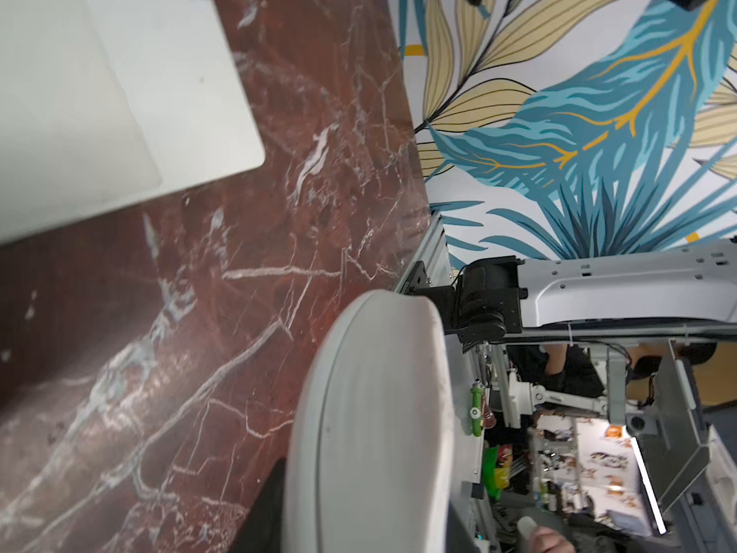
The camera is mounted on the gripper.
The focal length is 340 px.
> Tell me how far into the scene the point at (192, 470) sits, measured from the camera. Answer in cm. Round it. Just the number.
17
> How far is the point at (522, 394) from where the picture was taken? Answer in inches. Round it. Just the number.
51
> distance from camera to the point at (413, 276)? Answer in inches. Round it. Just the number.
20
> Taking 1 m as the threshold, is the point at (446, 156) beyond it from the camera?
Nope.
